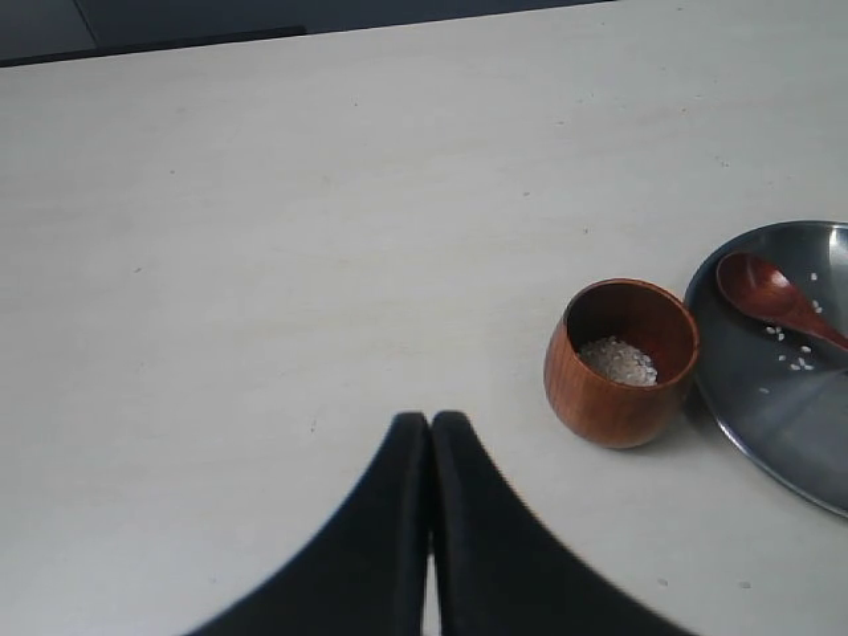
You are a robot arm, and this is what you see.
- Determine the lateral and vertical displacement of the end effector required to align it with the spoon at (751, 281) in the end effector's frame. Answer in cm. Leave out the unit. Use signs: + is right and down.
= +21.3, +7.4
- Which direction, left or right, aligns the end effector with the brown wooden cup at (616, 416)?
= right
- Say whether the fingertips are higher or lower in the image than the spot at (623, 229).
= Lower.
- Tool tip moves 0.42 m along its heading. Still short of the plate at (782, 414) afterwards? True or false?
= False.
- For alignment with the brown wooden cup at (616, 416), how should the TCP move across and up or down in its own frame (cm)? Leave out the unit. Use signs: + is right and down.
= +9.8, +10.7
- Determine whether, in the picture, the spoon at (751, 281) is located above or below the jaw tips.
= Above.
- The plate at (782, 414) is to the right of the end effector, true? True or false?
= True.
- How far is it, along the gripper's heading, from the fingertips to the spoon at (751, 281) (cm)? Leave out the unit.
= 30.0
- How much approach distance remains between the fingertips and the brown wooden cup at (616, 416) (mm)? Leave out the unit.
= 189
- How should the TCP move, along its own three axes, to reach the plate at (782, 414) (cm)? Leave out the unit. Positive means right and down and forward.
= +20.9, +13.1, +23.3
